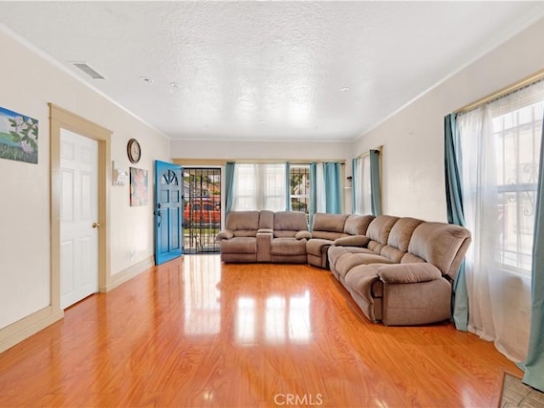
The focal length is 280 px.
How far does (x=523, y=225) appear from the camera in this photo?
2150 mm

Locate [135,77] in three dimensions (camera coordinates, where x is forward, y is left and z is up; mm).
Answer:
(3207, 1543, 1429)

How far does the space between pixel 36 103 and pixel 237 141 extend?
408 centimetres

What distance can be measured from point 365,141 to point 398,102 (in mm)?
1780

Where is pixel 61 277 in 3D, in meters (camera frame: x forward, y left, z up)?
(3.19, 2.35, -0.82)

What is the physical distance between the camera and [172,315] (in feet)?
9.91

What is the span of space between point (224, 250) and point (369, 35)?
14.0 feet

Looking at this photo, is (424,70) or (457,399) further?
(424,70)

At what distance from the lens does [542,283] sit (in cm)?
181

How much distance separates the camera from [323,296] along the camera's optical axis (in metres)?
3.57

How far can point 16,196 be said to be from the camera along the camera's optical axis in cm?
247

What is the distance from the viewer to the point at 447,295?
2.74 meters

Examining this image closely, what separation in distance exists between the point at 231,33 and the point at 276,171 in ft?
14.3

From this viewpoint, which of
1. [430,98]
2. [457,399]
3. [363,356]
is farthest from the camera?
[430,98]

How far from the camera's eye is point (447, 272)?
2722 millimetres

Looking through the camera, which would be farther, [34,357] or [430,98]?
[430,98]

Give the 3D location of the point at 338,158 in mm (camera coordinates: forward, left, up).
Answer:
(6578, -1588, 1085)

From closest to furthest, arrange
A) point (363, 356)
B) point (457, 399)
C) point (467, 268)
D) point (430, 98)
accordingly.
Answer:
point (457, 399)
point (363, 356)
point (467, 268)
point (430, 98)

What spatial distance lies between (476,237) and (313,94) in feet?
8.08

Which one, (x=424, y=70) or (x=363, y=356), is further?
(x=424, y=70)

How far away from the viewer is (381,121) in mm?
4881

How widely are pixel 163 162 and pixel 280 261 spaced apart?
301 centimetres

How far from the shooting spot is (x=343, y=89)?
11.4ft
